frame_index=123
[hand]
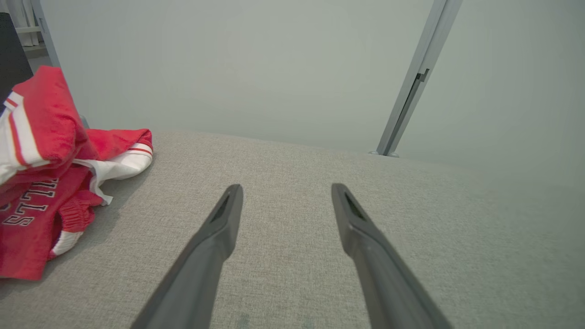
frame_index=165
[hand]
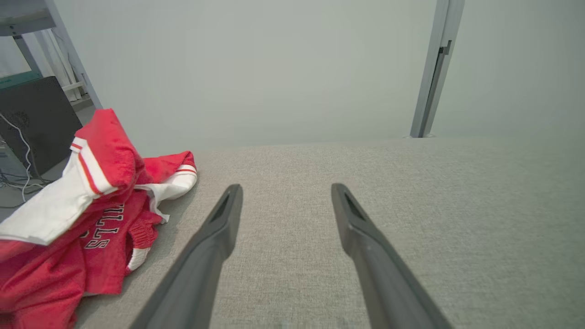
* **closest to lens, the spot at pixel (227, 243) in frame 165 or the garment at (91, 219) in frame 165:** spot at pixel (227, 243) in frame 165
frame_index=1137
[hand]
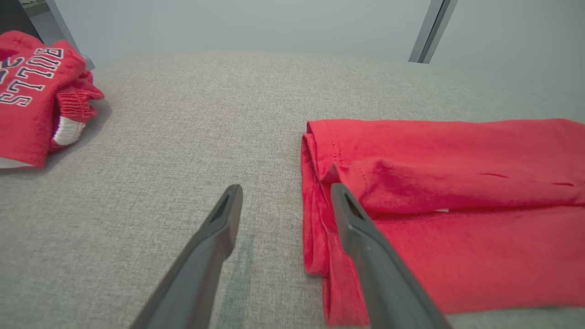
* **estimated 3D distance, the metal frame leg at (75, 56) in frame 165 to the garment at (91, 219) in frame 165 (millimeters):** 659
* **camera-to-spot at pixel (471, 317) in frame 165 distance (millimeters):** 155
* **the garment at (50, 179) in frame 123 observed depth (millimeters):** 168
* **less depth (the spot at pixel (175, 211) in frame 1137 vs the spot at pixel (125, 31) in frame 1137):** spot at pixel (175, 211) in frame 1137
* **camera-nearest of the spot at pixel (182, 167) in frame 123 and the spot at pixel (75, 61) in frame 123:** spot at pixel (182, 167) in frame 123
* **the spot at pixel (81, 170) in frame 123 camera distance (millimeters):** 196
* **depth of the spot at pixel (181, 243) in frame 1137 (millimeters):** 129
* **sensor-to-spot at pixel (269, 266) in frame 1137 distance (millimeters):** 122
